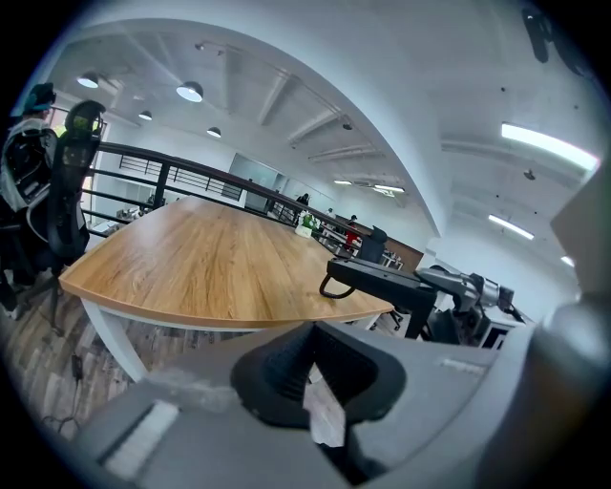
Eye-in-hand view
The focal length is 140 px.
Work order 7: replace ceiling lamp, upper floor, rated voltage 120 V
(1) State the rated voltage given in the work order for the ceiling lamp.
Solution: The work order gives a rated voltage of 120 V.
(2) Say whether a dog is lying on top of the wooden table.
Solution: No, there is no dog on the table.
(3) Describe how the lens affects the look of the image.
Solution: The wide fisheye lens bends straight lines into curves and leaves the corners dark.
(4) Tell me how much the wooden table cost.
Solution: I can't tell the table's price from the photo.
(5) In terms of distance from the camera, does the spot at pixel (305, 189) exceed the tabletop at pixel (200, 257)? Yes or no?
Solution: yes
